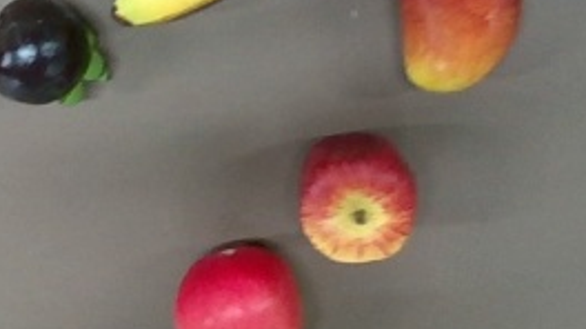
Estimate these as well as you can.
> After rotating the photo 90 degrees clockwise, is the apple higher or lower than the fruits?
lower
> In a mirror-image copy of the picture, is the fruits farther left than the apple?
no
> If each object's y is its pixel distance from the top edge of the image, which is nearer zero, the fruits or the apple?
the apple
